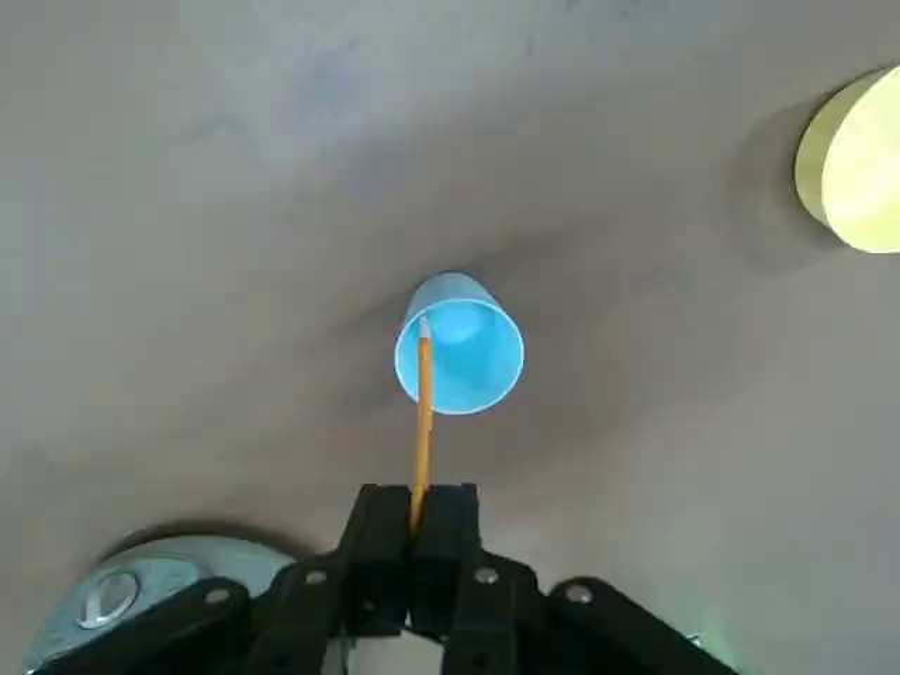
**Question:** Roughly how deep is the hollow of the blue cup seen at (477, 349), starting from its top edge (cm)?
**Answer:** 7.5cm

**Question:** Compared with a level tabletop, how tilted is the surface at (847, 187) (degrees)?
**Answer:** 3°

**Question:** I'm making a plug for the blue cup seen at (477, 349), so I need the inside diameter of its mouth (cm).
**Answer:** 7.0cm

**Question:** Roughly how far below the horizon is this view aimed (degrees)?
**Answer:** 66°

